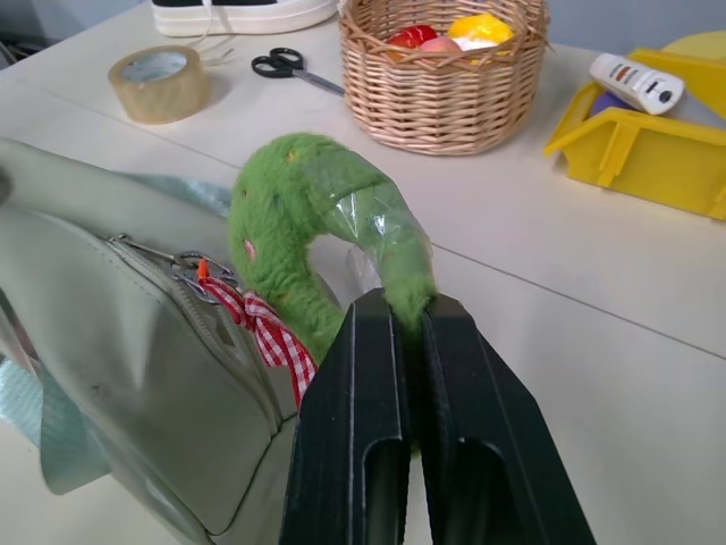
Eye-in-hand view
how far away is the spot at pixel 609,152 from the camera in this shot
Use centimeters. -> Approx. 34.9cm.
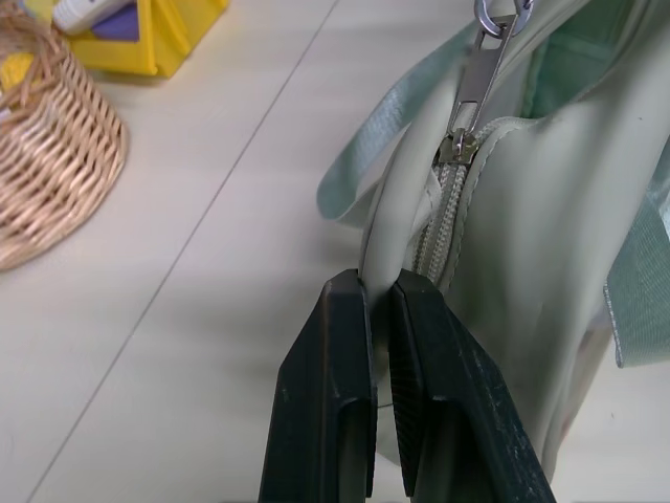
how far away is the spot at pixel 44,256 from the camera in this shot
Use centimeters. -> Approx. 31.2cm.
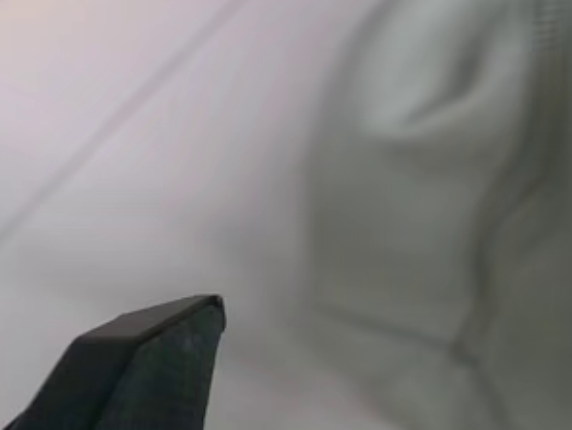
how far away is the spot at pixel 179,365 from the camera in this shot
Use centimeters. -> Approx. 8.9cm.
